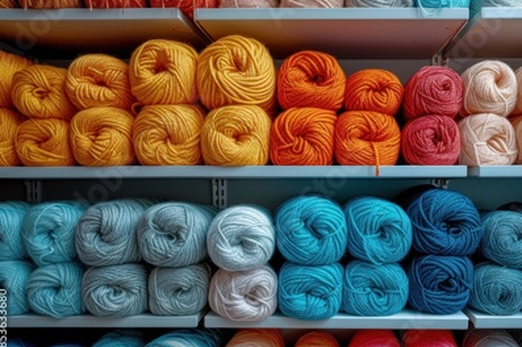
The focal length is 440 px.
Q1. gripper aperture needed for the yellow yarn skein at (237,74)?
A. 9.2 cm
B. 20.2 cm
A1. A

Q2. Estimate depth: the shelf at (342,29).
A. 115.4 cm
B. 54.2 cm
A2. B

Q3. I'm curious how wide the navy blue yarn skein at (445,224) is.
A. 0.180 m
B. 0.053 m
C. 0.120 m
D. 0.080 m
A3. D

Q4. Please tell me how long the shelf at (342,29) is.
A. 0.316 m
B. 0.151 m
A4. A

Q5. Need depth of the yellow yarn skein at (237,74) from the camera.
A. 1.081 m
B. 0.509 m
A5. B

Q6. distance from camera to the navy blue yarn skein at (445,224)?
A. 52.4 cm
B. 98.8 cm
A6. A

